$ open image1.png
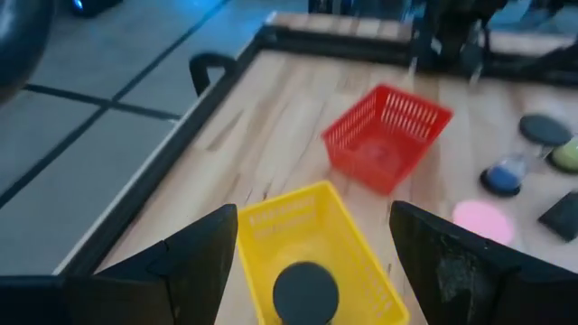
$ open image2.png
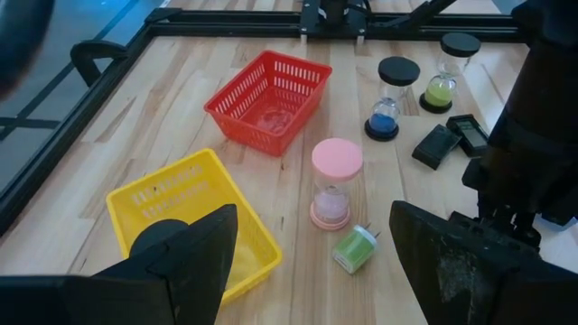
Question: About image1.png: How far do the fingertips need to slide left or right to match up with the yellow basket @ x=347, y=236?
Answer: 47 millimeters right.

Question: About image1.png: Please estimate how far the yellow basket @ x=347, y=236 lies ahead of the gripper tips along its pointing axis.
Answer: About 156 millimeters.

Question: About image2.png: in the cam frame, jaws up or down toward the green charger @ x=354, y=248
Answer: Down.

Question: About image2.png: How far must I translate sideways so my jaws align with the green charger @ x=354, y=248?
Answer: 49 millimeters right.

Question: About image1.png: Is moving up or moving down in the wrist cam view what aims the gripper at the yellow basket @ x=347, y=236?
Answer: Down.

